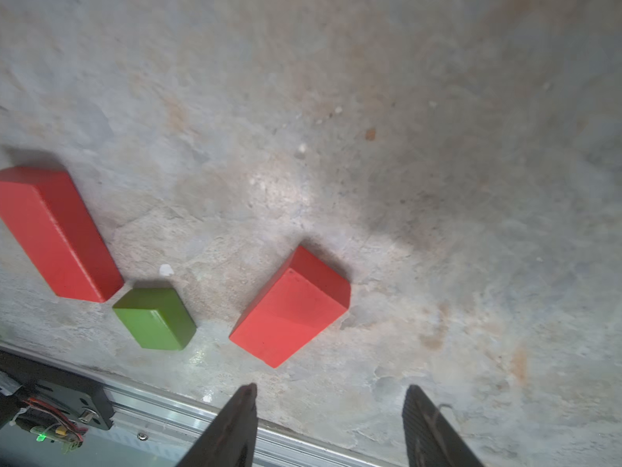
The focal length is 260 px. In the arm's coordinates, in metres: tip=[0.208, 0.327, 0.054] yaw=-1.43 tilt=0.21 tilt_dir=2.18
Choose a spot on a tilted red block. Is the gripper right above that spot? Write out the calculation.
Tilted red block: at (289, 311)
Spot straight below the gripper: (347, 305)
Error right in the picture ≈ -0.024 m
Error up in the picture ≈ 0.007 m (as if seen from straight overhead; perspective puts the point's pixel below the landing spot)
Picture right, in the arm's axes = (cos(yaw), sin(yaw)) = (cos(-1.43), sin(-1.43)) = (0.140, -0.990)
Picture up, in the arm's axes = (-sin(yaw), cos(yaw)) = (0.990, 0.140)
Move = error right * picture right + error up * picture up = -0.024 * (0.140, -0.990) + 0.007 * (0.990, 0.140) = (0.004, 0.025) m
Goal = tip + move = (0.208, 0.327) + (0.004, 0.025) = (0.212, 0.352) m
Distance to move = sqrt(0.004^2 + 0.025^2) = 0.025 m
Lined up (within 0.02 m)? 0.025 >= 0.02, so no
